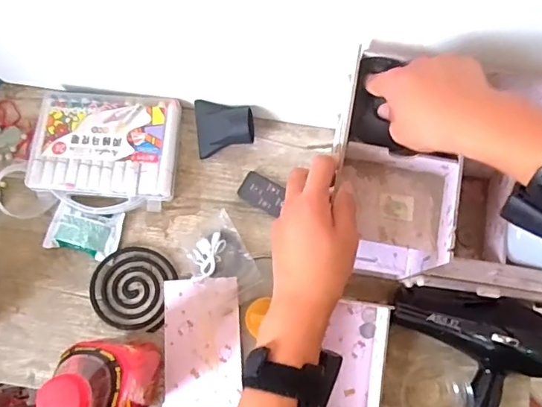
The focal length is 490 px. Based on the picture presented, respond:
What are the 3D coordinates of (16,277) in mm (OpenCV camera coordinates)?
(-338, 99, 657)

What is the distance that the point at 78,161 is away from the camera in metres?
0.65

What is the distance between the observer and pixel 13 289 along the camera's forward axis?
2.152 ft

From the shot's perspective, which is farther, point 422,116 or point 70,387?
point 70,387

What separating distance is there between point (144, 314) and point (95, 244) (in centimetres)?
11.0

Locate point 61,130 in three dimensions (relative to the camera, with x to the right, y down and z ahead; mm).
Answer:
(-278, -97, 660)

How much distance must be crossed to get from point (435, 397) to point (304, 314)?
1.076ft

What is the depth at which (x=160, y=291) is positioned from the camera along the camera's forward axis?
64.6 cm

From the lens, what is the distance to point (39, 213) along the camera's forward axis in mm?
663

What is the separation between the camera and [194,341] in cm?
62.0

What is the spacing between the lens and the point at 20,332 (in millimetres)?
636

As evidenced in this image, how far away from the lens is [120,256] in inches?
25.75

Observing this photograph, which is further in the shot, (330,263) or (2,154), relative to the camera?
(2,154)

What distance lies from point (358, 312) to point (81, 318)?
0.35 meters

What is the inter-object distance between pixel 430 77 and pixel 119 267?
45.4 cm

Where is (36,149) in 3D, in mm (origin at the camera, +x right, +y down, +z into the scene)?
(-307, -71, 653)

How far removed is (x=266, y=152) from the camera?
0.68 meters

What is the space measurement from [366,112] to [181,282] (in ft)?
1.07

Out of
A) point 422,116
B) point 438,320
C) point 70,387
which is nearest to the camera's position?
point 422,116

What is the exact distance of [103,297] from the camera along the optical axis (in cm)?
64.0

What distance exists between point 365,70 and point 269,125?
0.24 metres

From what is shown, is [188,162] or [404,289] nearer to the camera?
[404,289]

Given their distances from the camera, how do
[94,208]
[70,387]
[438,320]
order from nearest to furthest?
[70,387] < [438,320] < [94,208]
